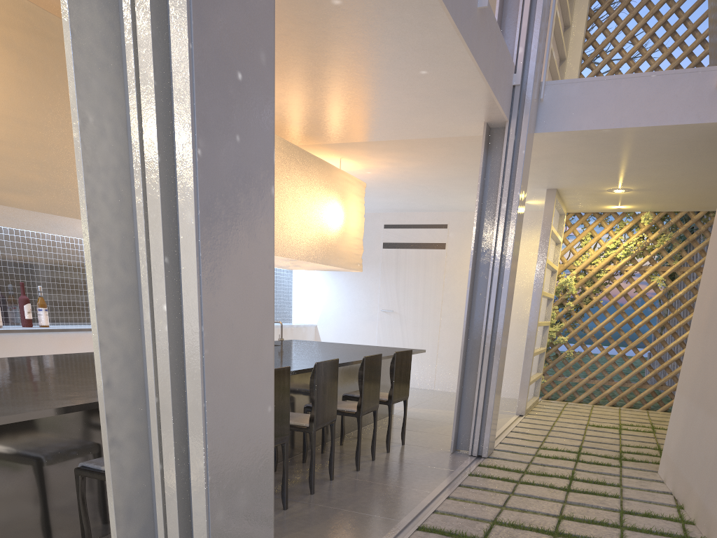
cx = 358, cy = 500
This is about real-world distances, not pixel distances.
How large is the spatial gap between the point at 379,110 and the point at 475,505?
142 centimetres

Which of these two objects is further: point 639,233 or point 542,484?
point 639,233

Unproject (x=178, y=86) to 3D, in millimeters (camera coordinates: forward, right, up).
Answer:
(547, -171, 393)

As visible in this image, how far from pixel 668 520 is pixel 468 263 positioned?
2.83m

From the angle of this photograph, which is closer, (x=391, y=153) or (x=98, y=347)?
(x=98, y=347)

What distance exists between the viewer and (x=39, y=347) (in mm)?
2432

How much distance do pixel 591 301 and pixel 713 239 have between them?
203 centimetres

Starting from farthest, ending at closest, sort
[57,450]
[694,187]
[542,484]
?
[694,187], [542,484], [57,450]

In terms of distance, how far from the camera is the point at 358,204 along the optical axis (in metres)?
2.85

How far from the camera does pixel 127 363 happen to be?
720 millimetres

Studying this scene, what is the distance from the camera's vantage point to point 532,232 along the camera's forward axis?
3828 millimetres

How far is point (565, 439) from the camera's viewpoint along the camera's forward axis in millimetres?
2865

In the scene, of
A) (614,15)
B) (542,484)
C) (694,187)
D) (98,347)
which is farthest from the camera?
(614,15)

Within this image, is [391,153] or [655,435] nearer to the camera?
[391,153]

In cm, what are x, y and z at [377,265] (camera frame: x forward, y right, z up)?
(430, 14, 175)

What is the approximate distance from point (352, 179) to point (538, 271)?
118 cm

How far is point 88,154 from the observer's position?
0.62 meters

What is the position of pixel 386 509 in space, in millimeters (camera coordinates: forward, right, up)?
(1743, 86, -27)

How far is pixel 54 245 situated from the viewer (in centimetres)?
264

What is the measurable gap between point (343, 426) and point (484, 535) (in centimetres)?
107

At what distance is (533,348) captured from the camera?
3361mm

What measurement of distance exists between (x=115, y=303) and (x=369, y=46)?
1.31 metres

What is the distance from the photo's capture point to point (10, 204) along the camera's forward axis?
4.18ft
